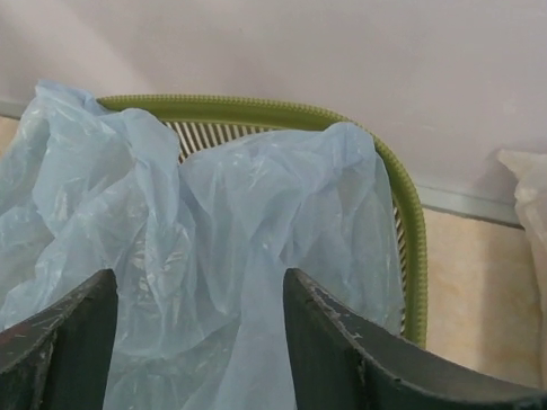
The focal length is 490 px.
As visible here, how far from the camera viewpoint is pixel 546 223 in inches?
16.73

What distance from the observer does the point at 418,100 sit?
467 millimetres

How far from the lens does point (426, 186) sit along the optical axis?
57.4 cm

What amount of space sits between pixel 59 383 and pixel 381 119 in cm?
46.6

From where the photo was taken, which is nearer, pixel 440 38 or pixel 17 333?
pixel 17 333

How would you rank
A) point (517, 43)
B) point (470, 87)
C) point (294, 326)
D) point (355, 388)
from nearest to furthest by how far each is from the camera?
point (355, 388)
point (294, 326)
point (517, 43)
point (470, 87)

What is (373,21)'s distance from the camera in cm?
40.0

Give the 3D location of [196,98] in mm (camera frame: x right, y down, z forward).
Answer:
(-45, -62, 281)

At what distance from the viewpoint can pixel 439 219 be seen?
55.4 centimetres

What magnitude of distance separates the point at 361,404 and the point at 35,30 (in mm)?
593

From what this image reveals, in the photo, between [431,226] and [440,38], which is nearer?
[440,38]

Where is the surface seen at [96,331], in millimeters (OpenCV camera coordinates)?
(-42, 30, 112)

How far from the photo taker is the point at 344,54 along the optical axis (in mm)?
443

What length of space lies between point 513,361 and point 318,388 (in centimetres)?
45.2

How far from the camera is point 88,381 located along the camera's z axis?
10.6 centimetres

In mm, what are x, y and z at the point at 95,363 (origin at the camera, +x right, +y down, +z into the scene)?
(-43, 38, 113)

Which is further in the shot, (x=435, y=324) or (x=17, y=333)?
(x=435, y=324)

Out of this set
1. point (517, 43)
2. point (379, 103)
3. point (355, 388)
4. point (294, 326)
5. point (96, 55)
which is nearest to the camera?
point (355, 388)

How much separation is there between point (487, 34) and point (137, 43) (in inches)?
13.05

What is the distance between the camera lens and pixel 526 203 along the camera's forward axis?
455mm

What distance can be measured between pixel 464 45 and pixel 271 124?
0.201 m

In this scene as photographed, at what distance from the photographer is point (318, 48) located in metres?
0.444

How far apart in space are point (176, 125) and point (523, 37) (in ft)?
0.858
